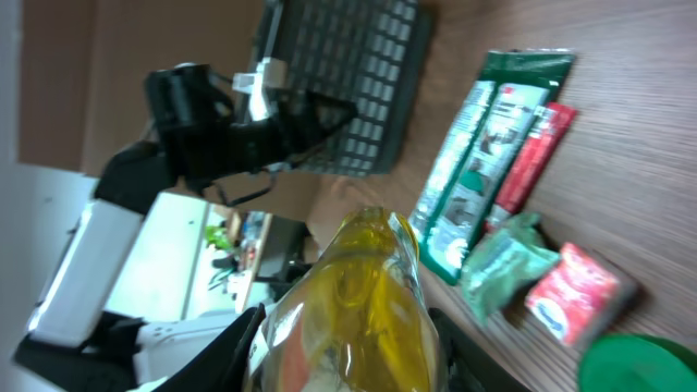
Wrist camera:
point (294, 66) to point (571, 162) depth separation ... 0.199 metres
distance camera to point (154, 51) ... 0.790 metres
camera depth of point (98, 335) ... 0.416 metres
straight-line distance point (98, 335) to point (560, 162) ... 0.552 metres
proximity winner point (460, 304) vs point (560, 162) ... point (560, 162)
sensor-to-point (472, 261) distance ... 0.389 metres
